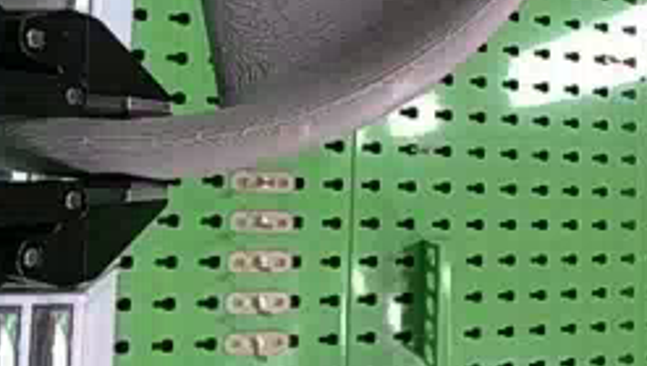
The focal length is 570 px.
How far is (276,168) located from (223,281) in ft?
0.483

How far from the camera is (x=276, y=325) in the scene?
27.87 inches

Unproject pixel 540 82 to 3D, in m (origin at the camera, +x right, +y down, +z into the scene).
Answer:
(0.303, -0.141, 0.753)

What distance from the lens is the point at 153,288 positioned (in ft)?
2.266

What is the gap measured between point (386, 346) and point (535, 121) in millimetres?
364

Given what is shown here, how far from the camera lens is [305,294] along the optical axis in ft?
2.335

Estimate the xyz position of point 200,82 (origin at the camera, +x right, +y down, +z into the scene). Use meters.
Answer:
(-0.144, -0.121, 0.693)

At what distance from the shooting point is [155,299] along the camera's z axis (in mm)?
691

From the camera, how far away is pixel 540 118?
2.477 feet

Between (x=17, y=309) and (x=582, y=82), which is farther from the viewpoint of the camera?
(x=582, y=82)

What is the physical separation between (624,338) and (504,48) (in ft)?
1.469

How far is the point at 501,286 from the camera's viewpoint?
2.444 ft

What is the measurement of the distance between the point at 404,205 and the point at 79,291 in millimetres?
378

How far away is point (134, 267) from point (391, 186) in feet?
1.045

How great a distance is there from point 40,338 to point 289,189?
0.298m

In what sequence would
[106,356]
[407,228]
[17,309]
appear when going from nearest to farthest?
1. [17,309]
2. [106,356]
3. [407,228]

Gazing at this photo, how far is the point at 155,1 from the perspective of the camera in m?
0.686

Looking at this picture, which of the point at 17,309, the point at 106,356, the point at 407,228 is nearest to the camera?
the point at 17,309

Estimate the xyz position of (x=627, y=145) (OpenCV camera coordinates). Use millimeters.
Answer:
(441, -54, 771)

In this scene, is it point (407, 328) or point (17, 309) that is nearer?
point (17, 309)

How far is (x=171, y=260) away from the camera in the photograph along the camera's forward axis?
0.705m

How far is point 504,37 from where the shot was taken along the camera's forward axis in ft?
2.451
